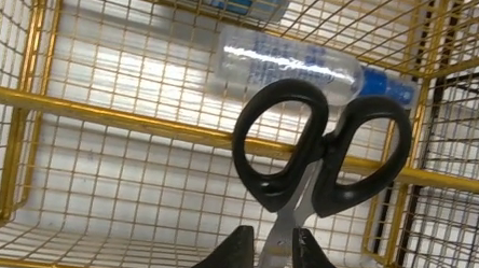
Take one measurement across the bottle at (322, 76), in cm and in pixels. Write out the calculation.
Real size ≈ 13.6 cm
Edges: (217, 51), (414, 98)
Size in the image = √((414 - 217)² + (98 - 51)²) = 203 px
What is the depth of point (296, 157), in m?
0.161
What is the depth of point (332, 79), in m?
0.267
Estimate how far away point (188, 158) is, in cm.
30.2
